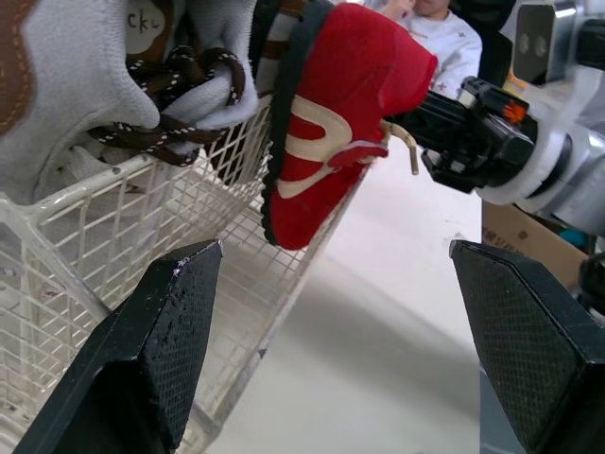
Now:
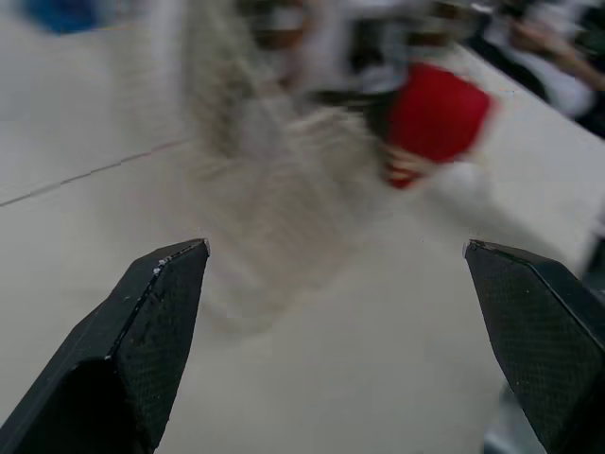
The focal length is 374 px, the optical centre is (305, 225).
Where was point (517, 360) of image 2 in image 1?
on the gripper
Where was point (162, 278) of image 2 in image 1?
on the gripper
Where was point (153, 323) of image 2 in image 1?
on the gripper
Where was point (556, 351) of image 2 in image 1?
on the gripper
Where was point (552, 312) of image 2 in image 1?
on the gripper
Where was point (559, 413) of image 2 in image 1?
on the gripper
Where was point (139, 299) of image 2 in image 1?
on the gripper
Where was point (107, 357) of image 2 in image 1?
on the gripper
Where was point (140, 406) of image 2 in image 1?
on the gripper
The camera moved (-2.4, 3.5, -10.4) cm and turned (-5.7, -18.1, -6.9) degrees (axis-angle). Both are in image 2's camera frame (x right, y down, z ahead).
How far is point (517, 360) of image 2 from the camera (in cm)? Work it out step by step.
Same point in image 1: it moves with the camera, so can't triangulate
Depth ≈ 7.7 cm
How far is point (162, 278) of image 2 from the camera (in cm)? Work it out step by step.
Same point in image 1: it moves with the camera, so can't triangulate
Depth ≈ 7.1 cm
